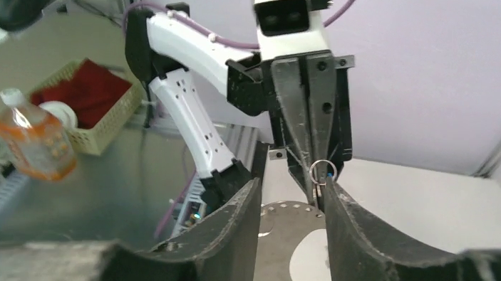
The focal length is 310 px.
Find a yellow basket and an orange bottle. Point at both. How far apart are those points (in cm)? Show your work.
Yellow basket: pixel (90, 140), depth ~ 69.1 cm
Orange bottle: pixel (29, 128), depth ~ 56.6 cm
Offset in the image plane ~ 3.4 cm
Depth offset = 69.1 - 56.6 = 12.5 cm
Straight-line distance = sqrt(offset in the image plane**2 + depth offset**2) = sqrt(3.4**2 + 12.5**2) = 13.0 cm
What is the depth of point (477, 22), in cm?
68.5
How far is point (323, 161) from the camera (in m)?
0.228
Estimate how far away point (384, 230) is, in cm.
8.9
